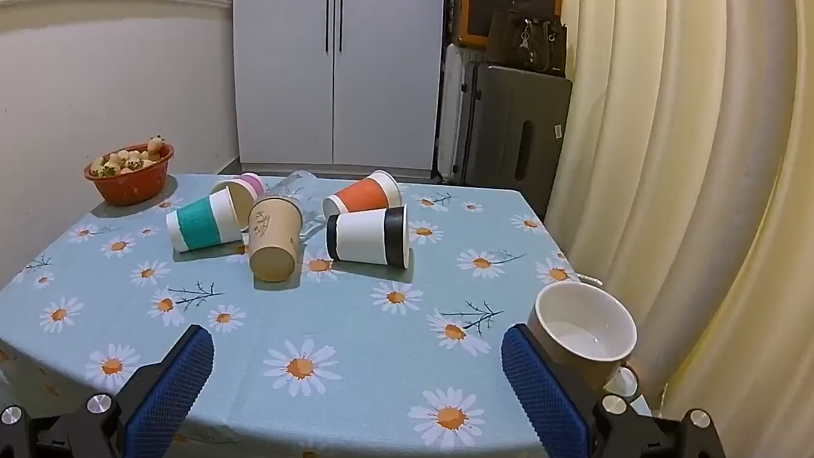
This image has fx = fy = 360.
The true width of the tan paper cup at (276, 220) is 56mm.
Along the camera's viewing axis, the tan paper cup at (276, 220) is 403mm out.
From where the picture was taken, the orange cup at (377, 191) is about 483mm away.
